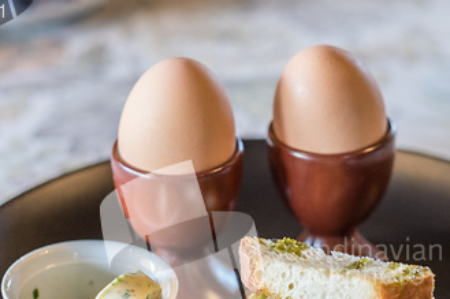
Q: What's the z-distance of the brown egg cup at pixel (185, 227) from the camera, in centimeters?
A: ~48.4 cm
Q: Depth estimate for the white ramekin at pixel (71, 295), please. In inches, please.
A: ~18.6 in
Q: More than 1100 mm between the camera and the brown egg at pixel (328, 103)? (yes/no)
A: no
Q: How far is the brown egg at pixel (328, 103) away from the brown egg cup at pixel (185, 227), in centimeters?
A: ~7.8 cm
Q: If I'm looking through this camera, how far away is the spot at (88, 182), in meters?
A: ~0.570 m
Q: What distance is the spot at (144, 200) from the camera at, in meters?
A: ~0.476 m
